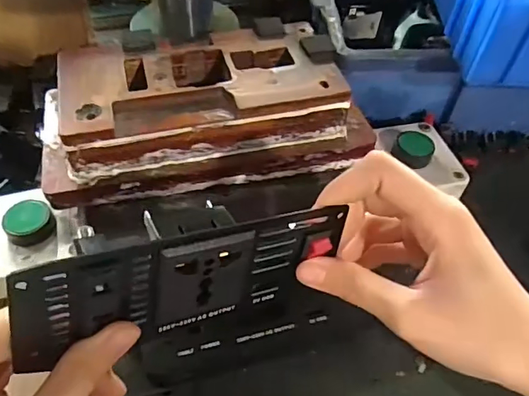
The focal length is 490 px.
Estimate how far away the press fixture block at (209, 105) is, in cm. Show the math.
Edges: (41, 169), (371, 127)
True span ≈ 22.4 cm
Span in the image = √((371 - 41)² + (169 - 127)²) = 333 px
Depth = focal length × true span / span in the image = 490 × 22.4 / 333 = 33.0 cm
